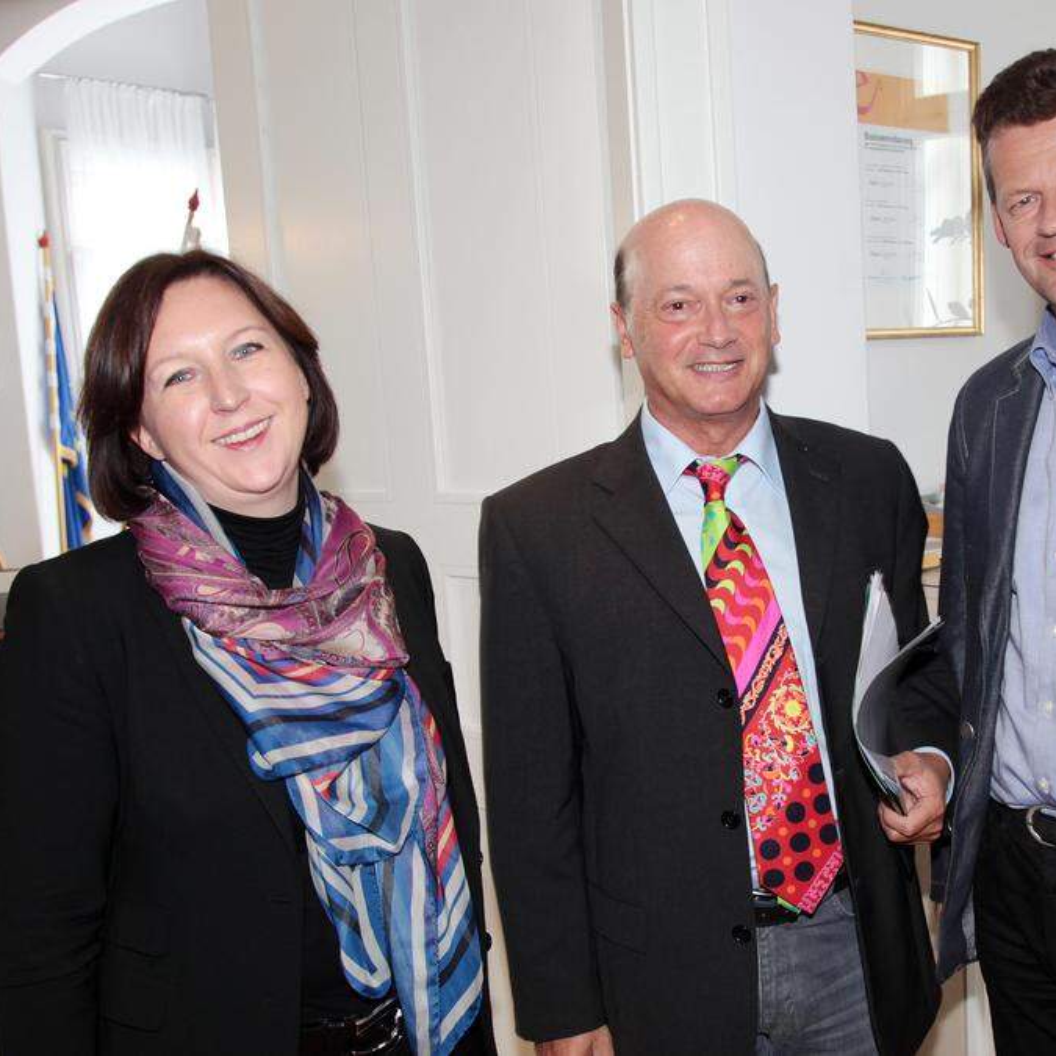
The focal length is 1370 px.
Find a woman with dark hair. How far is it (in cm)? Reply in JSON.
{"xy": [222, 726], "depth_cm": 123.8}
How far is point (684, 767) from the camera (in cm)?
139.2
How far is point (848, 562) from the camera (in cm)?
147.5
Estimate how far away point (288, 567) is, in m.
1.336
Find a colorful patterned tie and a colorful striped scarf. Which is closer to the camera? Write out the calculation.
Colorful patterned tie: at (767, 707), depth ≈ 142.8 cm
Colorful striped scarf: at (337, 739), depth ≈ 127.6 cm
Depths: 127.6 < 142.8
Answer: colorful striped scarf
